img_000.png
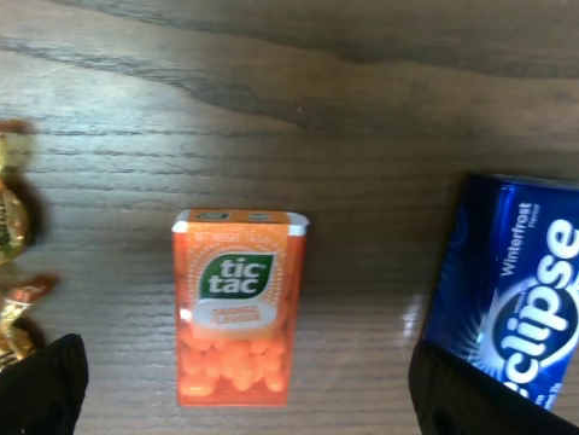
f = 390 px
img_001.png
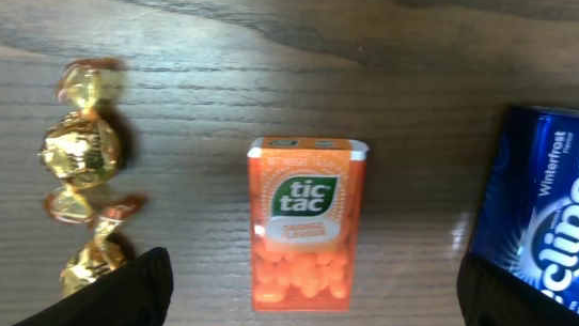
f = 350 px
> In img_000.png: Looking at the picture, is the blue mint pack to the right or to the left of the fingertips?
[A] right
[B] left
[A] right
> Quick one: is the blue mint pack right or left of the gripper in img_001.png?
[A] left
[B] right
[B] right
